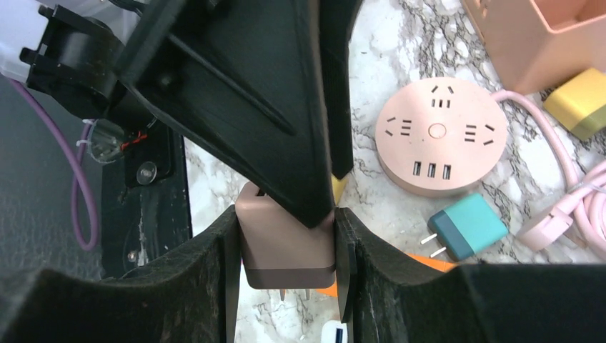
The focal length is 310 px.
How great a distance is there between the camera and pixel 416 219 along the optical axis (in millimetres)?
283

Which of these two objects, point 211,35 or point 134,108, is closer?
point 211,35

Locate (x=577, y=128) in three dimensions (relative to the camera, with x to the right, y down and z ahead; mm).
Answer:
(225, -37, 253)

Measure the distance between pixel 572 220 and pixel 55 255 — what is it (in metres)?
0.55

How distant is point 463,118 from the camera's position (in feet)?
0.88

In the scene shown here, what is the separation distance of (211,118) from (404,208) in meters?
0.23

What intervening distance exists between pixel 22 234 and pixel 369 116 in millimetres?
491

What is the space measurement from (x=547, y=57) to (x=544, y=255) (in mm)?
155

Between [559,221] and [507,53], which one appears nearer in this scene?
[559,221]

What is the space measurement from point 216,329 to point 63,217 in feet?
1.43

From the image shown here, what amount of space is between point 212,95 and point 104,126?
417mm

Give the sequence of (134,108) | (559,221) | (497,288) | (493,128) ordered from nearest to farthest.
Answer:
(497,288), (559,221), (493,128), (134,108)

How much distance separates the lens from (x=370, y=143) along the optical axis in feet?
1.04

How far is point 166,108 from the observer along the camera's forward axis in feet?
0.34

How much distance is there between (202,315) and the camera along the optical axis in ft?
0.26

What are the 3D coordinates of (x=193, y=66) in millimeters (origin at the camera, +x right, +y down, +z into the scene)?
(-38, -36, 105)

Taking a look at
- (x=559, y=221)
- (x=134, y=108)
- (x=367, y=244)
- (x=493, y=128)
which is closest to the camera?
(x=367, y=244)

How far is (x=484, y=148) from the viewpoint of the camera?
255 millimetres

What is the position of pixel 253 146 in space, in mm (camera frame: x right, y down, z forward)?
(-19, -10, 111)

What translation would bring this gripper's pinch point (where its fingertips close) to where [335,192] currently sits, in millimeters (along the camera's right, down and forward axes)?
(35, 0, 145)

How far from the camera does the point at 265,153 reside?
111mm

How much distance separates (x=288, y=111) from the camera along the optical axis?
105mm

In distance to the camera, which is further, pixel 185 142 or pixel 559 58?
pixel 185 142

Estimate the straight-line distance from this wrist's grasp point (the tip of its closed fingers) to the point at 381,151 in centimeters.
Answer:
15.6

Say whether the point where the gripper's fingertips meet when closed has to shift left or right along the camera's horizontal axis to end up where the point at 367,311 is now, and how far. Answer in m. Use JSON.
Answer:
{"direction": "right", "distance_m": 0.023}

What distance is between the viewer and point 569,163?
0.25 metres

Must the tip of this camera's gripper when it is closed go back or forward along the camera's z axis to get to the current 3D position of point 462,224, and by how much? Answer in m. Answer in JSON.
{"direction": "forward", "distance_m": 0.097}
